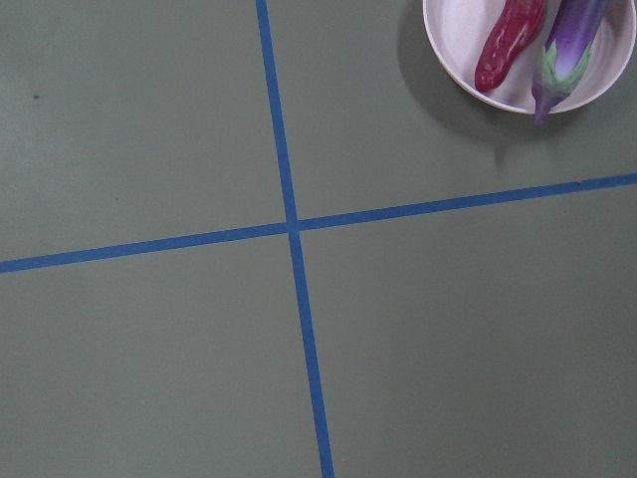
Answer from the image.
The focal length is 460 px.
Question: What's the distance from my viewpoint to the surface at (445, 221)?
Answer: 42 centimetres

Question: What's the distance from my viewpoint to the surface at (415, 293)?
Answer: 41 centimetres

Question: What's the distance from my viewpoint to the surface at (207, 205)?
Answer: 42 centimetres

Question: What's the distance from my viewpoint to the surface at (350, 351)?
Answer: 40 centimetres

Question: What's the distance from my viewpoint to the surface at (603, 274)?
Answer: 42 centimetres

